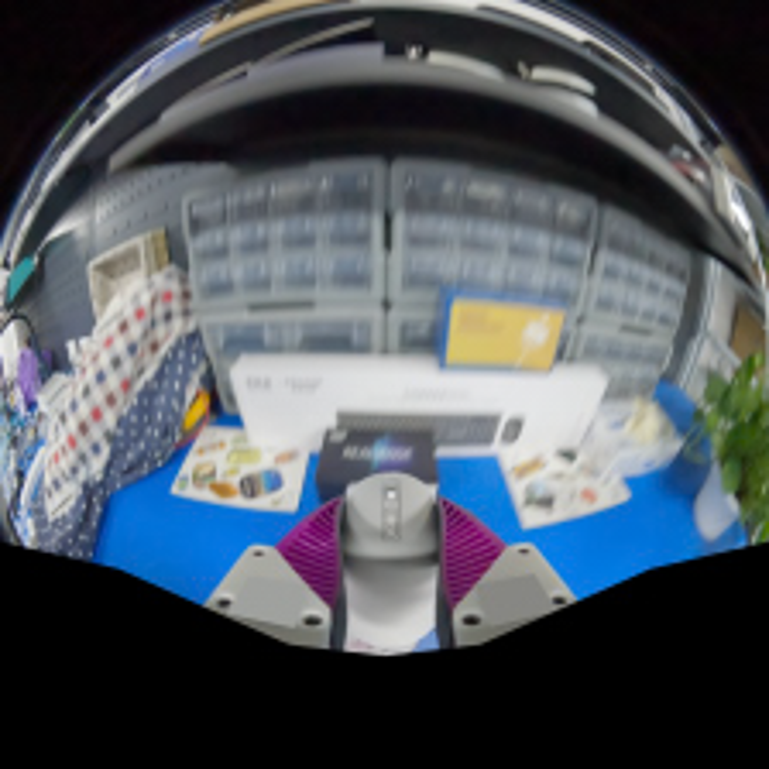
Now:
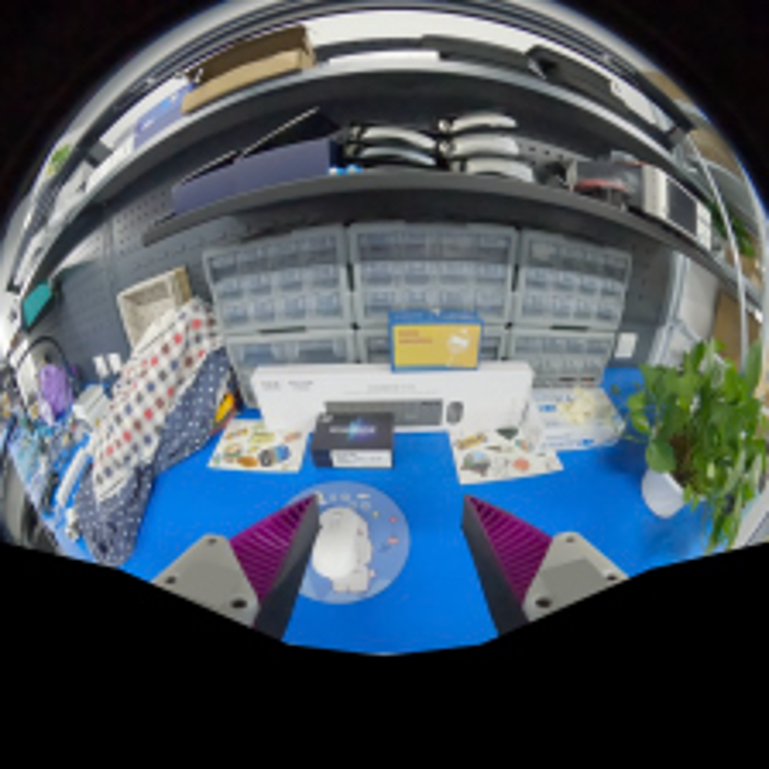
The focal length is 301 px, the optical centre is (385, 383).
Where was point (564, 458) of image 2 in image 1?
[632, 484]
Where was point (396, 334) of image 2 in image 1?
[455, 316]
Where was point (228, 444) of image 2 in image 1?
[198, 462]
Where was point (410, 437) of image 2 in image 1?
[454, 464]
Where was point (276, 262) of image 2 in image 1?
[281, 207]
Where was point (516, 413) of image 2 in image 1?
[580, 431]
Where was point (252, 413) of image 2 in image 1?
[231, 421]
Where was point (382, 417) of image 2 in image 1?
[420, 435]
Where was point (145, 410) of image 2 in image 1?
[93, 408]
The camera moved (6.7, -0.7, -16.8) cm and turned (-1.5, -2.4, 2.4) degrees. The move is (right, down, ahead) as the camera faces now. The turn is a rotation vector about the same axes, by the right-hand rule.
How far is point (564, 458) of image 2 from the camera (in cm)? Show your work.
In image 1: (632, 484)
Lens distortion: too large to triangulate
Depth by eye ≈ 49.6 cm
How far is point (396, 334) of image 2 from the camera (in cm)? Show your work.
In image 1: (455, 316)
Lens distortion: small
Corrected for the turn = (455, 316) rotated by (1.5, 2.4, -2.4) degrees = (466, 304)
Parallax in x = 466 − 396 = 70 px
Pixels from centre = 466 − 385 = 81 px
Depth = (focal length × move right − pixels from centre × move ahead) / parallax = (301 × 6.7 − 81 × (-16.8)) / 70 = (2016.7 − (-1360.8)) / 70 = 3377.5 / 70 = 48.2 cm
